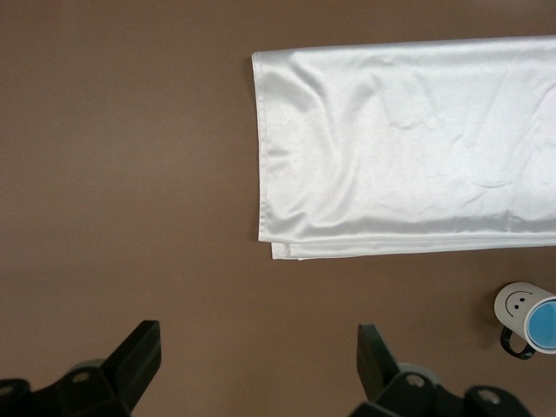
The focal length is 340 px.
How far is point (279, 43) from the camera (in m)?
0.55
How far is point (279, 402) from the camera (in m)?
0.63
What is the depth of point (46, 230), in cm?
59.1
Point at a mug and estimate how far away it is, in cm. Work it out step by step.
Location: (524, 306)
Endpoints: (525, 282), (525, 359)
Span in the image = 359 − 282 = 77 px
Physical span ≈ 12.5 cm
Depth = focal length × physical span / span in the image = 340 × 12.5 / 77 = 55.2 cm
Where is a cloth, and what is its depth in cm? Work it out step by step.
Location: (412, 147)
Endpoints: (402, 44), (412, 252)
Span in the image = √((412 − 402)² + (252 − 44)²) = 208 px
Physical span ≈ 35.0 cm
Depth = focal length × physical span / span in the image = 340 × 35.0 / 208 = 57.2 cm
